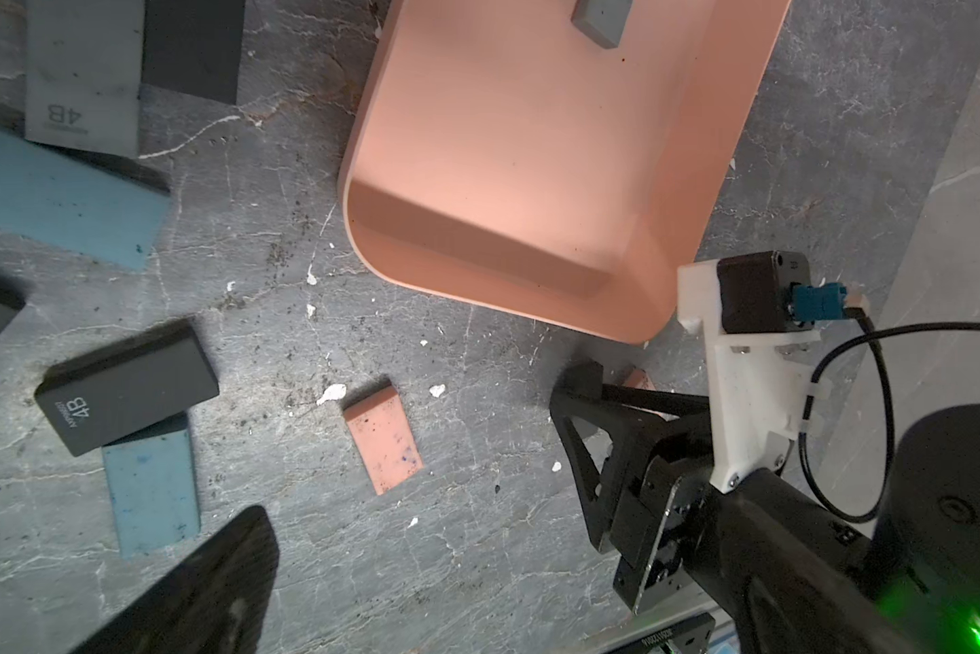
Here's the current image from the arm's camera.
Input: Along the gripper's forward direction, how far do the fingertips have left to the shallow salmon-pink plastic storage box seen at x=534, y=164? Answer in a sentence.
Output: Projected onto the approach axis, the distance from the fingertips to the shallow salmon-pink plastic storage box comes to 16.0 cm.
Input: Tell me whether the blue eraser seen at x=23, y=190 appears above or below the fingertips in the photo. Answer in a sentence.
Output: The blue eraser seen at x=23, y=190 appears above the fingertips in the photo.
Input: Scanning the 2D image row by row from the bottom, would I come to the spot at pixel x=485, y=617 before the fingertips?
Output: Yes.
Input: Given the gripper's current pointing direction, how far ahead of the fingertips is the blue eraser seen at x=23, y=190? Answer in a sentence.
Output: Counting only the direction the gripper points, the blue eraser seen at x=23, y=190 is ahead of the jaw tips by 6.2 cm.
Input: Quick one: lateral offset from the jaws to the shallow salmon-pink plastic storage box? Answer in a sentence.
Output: To line the gripper up with the shallow salmon-pink plastic storage box, it needs to move 1.7 cm right.
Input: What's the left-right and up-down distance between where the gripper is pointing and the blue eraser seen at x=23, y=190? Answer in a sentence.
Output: Getting the TCP in line with the blue eraser seen at x=23, y=190 takes 13.3 cm left and 5.1 cm up.
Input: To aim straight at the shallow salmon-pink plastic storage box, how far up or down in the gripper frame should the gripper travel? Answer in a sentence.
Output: The up/down offset of the shallow salmon-pink plastic storage box from the tool axis, in the gripper's frame, is 3.4 cm up.
